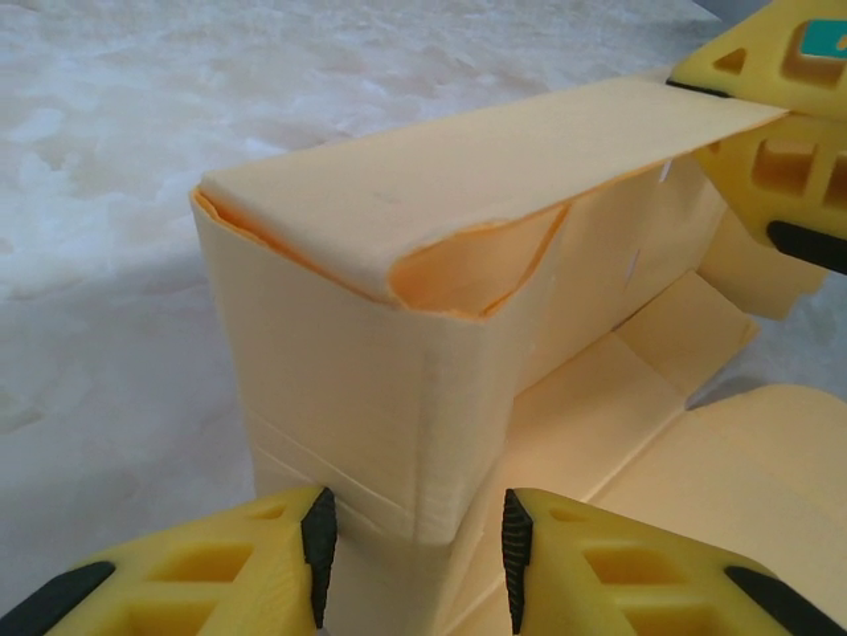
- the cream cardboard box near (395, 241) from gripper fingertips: 56 millimetres
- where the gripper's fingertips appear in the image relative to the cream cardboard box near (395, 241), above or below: below
